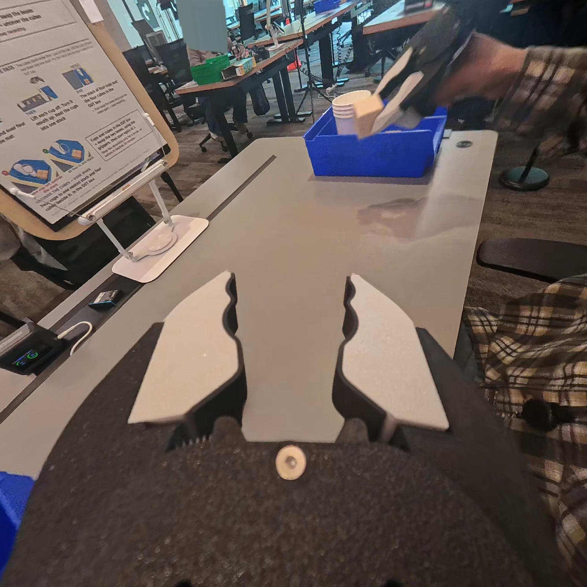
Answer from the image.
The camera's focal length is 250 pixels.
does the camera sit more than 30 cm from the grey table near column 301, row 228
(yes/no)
yes

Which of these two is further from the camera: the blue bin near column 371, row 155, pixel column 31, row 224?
the blue bin near column 371, row 155

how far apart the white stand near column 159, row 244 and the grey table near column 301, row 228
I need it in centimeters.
35.8 cm

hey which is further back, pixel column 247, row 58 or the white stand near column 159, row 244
pixel column 247, row 58

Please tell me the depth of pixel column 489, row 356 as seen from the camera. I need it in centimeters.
40.4 cm

